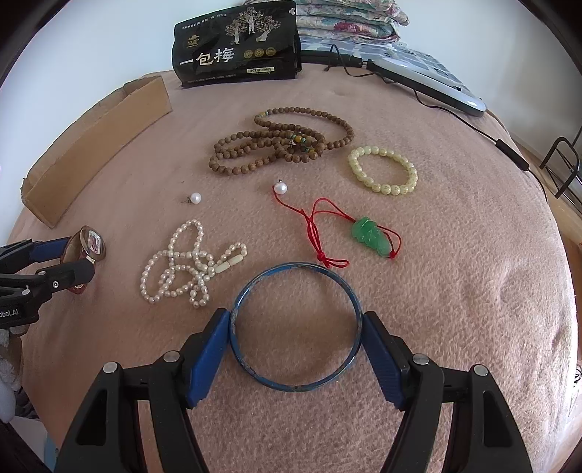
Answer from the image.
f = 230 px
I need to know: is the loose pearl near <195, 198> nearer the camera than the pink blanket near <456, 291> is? nope
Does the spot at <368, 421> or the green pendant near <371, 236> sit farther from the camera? The green pendant near <371, 236> is further.
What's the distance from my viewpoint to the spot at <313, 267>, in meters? 0.127 meters, roughly.
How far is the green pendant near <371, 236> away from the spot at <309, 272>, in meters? Estimated: 0.046 meters.
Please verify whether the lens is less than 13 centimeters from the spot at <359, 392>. yep
